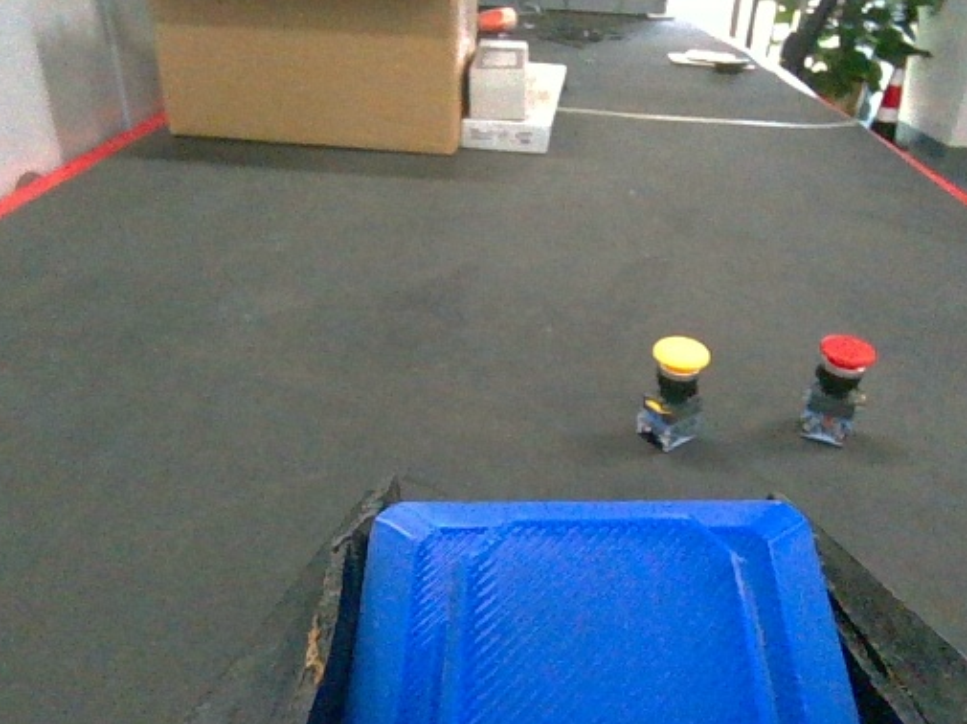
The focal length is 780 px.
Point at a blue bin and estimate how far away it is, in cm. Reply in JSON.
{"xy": [646, 650], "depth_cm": 6.9}
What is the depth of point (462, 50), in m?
1.195
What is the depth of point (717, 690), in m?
0.068
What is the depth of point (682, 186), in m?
1.149
